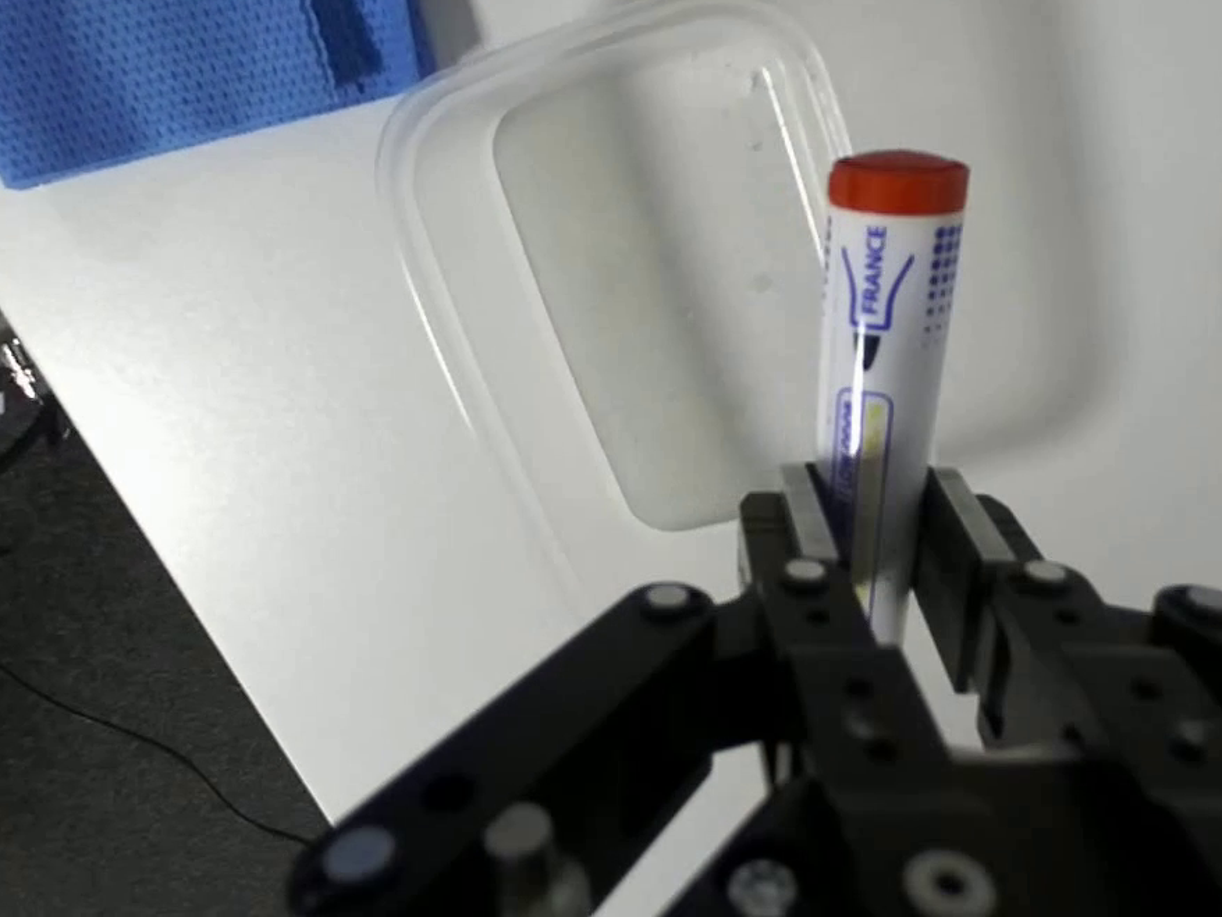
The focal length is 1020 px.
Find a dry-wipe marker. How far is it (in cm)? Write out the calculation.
Location: (897, 191)
Endpoints: (820, 387), (936, 401)
Apparent span = sqrt((936 - 820)**2 + (401 - 387)**2) = 117 px
Actual span ~ 1.7 cm
Distance = focal length * actual span / apparent span = 1020 * 1.7 / 117 = 14.8 cm
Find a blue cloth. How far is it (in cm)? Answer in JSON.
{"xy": [142, 35], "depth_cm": 27.2}
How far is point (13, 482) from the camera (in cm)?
131.0
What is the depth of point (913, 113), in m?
0.28
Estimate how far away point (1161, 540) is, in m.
0.33
